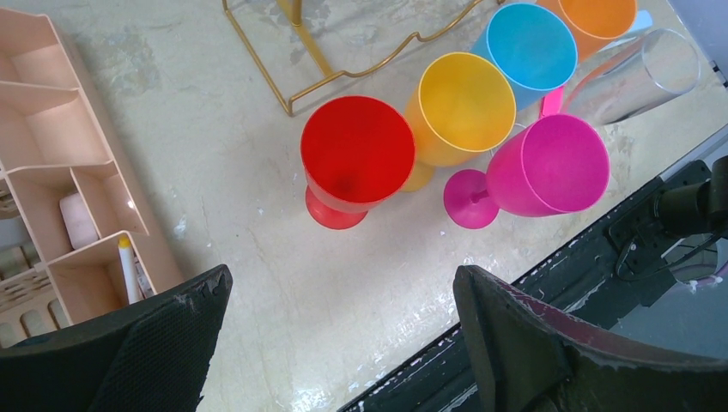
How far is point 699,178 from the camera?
514 mm

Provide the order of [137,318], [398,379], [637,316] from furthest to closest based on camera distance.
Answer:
[637,316], [398,379], [137,318]

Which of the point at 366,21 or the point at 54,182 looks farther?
the point at 366,21

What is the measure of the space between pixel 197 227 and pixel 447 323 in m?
0.298

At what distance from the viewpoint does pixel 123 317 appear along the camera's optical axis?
9.0cm

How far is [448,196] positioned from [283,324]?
23.9 cm

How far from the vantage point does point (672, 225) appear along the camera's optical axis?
461mm

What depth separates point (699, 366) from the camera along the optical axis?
46 mm

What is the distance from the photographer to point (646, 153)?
51.8 cm

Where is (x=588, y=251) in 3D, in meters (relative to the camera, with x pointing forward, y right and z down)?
(0.470, 0.281, 0.053)

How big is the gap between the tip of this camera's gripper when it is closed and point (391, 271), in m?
0.280

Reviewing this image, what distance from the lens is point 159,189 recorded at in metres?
0.390

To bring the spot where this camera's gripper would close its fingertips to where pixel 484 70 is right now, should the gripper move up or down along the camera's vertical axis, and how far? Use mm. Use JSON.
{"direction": "up", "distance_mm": 141}

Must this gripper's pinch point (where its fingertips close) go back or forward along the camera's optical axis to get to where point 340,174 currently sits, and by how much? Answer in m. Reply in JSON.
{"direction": "forward", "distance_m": 0.211}

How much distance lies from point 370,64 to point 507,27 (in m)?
0.178

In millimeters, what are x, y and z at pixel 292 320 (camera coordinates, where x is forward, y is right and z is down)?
(394, -82, 119)

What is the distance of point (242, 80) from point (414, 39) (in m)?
0.223

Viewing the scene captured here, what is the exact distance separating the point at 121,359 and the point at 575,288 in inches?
19.38

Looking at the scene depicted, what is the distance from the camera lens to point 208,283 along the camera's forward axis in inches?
4.94

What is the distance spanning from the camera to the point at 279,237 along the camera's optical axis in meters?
0.406

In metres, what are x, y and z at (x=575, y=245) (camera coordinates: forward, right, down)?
(0.469, 0.264, 0.046)

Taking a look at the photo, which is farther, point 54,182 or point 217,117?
point 217,117

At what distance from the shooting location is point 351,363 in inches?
15.68

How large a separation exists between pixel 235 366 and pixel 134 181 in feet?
0.709

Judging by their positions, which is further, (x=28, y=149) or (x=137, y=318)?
(x=28, y=149)

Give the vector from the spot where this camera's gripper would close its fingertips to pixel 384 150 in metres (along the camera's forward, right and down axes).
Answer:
(0.163, 0.020, -0.075)

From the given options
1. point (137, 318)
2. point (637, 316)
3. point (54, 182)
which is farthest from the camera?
point (637, 316)
